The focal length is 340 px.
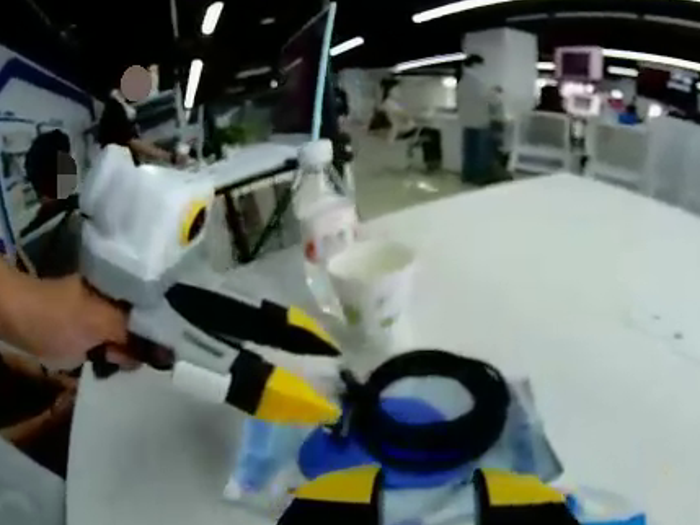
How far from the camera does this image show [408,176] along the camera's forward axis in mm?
4008

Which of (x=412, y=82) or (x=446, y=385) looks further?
(x=412, y=82)

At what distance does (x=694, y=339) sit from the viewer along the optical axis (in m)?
0.210

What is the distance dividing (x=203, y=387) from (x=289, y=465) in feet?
0.290

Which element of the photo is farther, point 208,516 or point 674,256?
point 674,256

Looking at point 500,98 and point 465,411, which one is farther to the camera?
point 500,98

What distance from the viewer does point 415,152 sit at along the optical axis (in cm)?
426.0

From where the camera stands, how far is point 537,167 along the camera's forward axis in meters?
2.355

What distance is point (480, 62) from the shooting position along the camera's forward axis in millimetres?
2997

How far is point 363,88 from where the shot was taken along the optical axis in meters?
5.260

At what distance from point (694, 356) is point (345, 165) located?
2.209 ft

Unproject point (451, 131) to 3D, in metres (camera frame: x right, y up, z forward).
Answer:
(1.129, 1.613, 3.830)

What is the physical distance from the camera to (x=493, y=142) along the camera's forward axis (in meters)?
3.123

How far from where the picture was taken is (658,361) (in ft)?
0.674

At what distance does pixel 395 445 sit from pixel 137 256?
0.604ft

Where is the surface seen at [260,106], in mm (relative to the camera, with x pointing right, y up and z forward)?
(-1559, 2560, 5162)

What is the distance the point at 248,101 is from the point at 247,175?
5.469 metres
